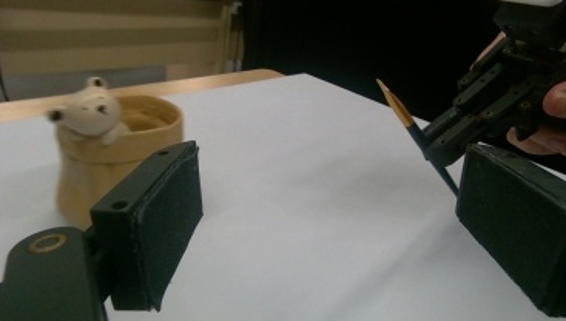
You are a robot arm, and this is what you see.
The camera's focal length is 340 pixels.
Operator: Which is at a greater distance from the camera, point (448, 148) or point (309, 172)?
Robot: point (309, 172)
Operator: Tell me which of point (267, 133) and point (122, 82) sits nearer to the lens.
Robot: point (267, 133)
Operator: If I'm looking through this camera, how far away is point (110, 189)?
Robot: ~21.1cm
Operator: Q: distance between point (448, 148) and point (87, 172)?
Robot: ~23.7cm
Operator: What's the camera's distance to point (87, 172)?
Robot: ~20.5cm
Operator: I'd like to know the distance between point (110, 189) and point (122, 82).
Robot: ~238.4cm
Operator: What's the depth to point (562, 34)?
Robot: ~20.9cm
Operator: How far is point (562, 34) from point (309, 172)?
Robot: ~23.0cm
